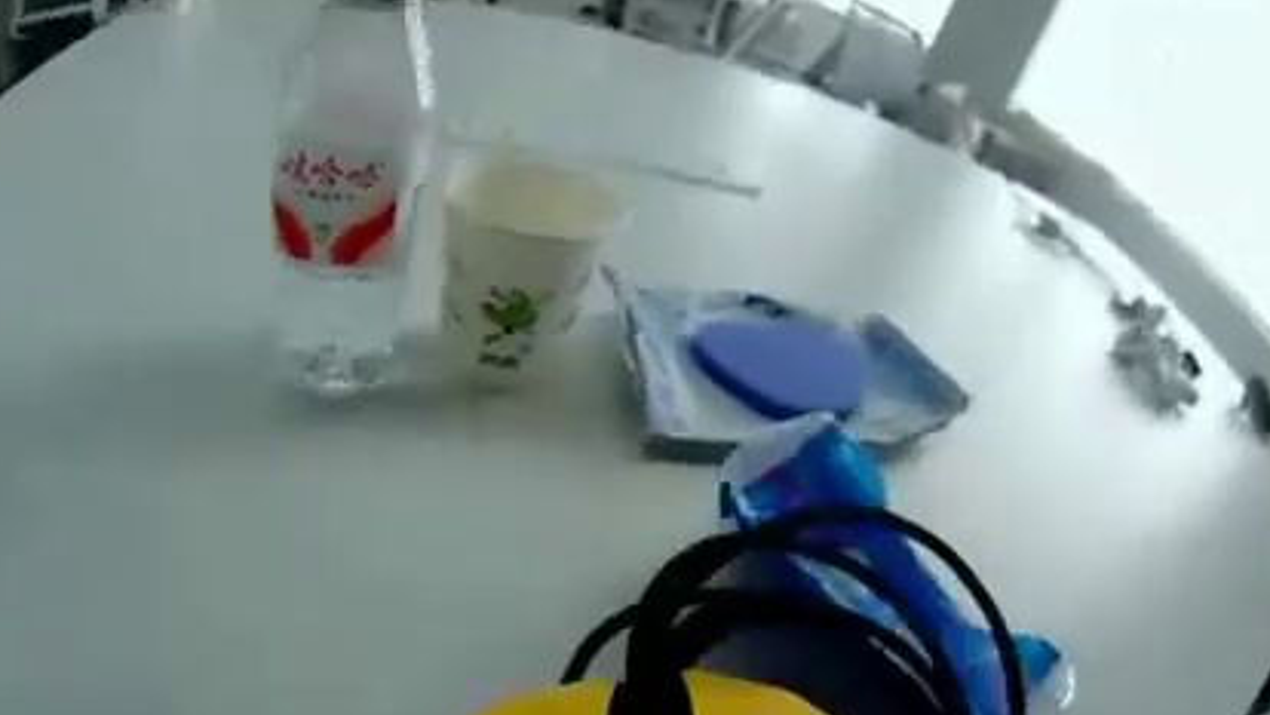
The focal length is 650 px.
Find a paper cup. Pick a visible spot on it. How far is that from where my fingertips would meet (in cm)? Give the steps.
Where the fingertips would meet: pixel (615, 654), depth ~ 12.4 cm
Paper cup: pixel (513, 237), depth ~ 22.3 cm
Forward = object depth - fingertip depth = 22.3 - 12.4 = 9.9 cm
Right of the fingertips ~ -3.8 cm
Down from the fingertips ~ -10.9 cm
Total distance = sqrt(forward**2 + right**2 + down**2) = sqrt(9.9**2 + (-3.8)**2 + (-10.9)**2) = 15.2 cm
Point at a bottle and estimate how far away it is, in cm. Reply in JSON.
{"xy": [357, 124], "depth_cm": 17.5}
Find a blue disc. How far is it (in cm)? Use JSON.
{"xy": [786, 366], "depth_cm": 34.6}
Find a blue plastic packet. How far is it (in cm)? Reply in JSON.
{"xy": [814, 477], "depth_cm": 19.2}
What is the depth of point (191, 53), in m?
0.48
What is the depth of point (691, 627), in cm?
13.8
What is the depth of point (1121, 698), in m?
0.26
